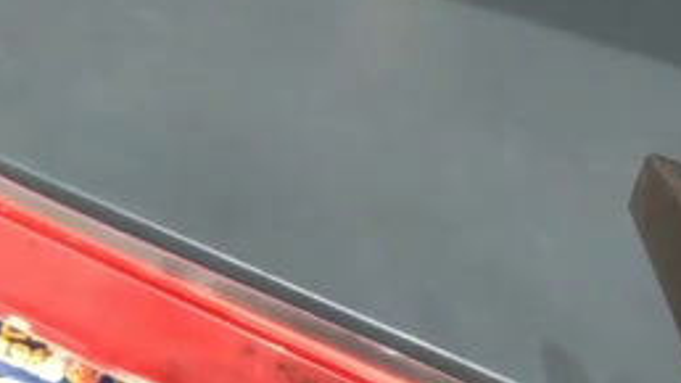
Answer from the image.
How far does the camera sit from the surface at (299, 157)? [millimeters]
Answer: 291 mm
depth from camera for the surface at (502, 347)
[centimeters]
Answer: 25 cm
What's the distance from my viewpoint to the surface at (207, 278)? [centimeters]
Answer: 26 cm
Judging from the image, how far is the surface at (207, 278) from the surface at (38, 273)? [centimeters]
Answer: 6 cm
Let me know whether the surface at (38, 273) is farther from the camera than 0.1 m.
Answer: yes
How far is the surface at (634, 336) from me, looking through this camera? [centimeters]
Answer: 26 cm
